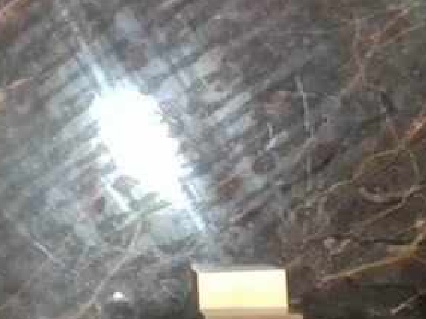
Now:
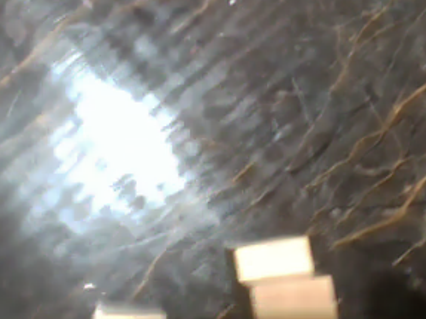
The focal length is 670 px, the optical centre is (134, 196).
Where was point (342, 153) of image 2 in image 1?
[345, 172]
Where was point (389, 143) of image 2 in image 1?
[404, 165]
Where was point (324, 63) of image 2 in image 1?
[336, 61]
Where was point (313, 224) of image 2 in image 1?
[301, 253]
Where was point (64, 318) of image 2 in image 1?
out of view
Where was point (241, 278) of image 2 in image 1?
[202, 308]
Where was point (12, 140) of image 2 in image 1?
out of view
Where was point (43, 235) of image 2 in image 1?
out of view
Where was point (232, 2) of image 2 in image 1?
out of view
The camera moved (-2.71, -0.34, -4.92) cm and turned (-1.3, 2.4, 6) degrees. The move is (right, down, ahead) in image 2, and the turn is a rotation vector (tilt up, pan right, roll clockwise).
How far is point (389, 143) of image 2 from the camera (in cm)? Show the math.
In image 1: (404, 165)
Lens distortion: small
Corrected for the turn = (404, 165) rotated by (1.3, -2.4, -6) degrees = (367, 124)
Parallax in x = 367 − 389 = -22 px
Pixels from centre = 367 − 134 = 233 px
Depth = (focal length × move right − pixels from centre × move ahead) / parallax = (670 × (-2.71) − 233 × (-4.92)) / (-22) = (-1815.7 − (-1146.36)) / (-22) = -669.34 / (-22) = 30.4 cm
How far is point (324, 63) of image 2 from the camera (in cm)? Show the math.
In image 1: (336, 61)
Lens distortion: small
Corrected for the turn = (336, 61) rotated by (1.3, -2.4, -6) degrees = (291, 28)
Parallax in y = 28 − 63 = -35 px
Pixels from centre = 28 − 196 = -168 px
Depth = (focal length × move down − pixels from centre × move ahead) / parallax = (670 × (-0.34) − (-168) × (-4.92)) / (-35) = (-227.8 − 826.56) / (-35) = -1054.36 / (-35) = 30.1 cm
